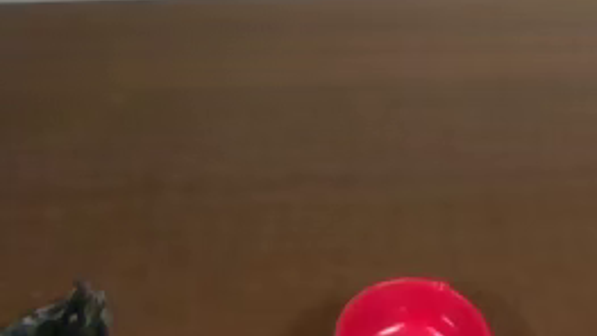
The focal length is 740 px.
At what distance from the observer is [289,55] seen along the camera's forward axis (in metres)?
0.539

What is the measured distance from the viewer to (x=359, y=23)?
1.870 feet

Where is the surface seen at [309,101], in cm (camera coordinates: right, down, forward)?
(0.8, -4.4, 48.6)

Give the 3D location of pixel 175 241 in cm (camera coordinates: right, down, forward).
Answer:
(-5.8, 3.5, 39.2)

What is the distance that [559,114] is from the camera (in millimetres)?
437

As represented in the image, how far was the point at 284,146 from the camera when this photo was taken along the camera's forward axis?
17.63 inches

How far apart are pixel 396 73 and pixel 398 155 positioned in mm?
96

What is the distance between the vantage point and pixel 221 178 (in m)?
0.429

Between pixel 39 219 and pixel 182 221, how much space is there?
0.075m

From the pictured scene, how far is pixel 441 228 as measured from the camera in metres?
0.371

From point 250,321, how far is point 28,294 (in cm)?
10.7

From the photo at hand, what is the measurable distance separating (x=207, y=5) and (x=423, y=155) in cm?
28.1

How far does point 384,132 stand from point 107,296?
17.4 centimetres

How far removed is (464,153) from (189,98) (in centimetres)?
19.0

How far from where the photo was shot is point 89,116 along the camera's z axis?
50.2 centimetres

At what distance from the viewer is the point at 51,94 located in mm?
529

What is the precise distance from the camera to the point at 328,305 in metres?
0.342

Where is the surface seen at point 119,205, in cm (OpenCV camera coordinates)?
(-9.1, 1.8, 42.2)
